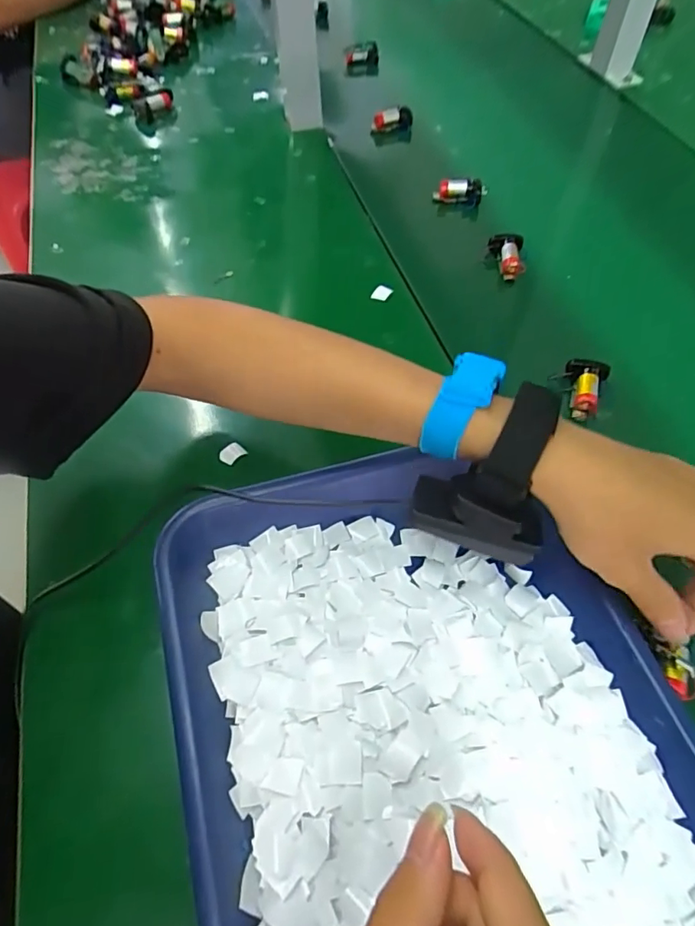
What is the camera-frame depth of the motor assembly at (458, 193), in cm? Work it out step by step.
Opposite edges: (434, 191), (485, 194)
Actual size parallel to the image plane ~ 5.6 cm
Size in pixels = sqrt((485 - 434)**2 + (194 - 191)**2) = 51 px
Focal length ~ 530 px
Depth = focal length * actual size / size in pixels = 530 * 5.6 / 51 = 58.2 cm
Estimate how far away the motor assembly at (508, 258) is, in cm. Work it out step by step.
Opposite edges: (507, 234), (507, 283)
Actual size parallel to the image plane ~ 4.8 cm
Size in pixels = 283 - 234 = 49 px
Depth = focal length * actual size / size in pixels = 530 * 4.8 / 49 = 51.9 cm
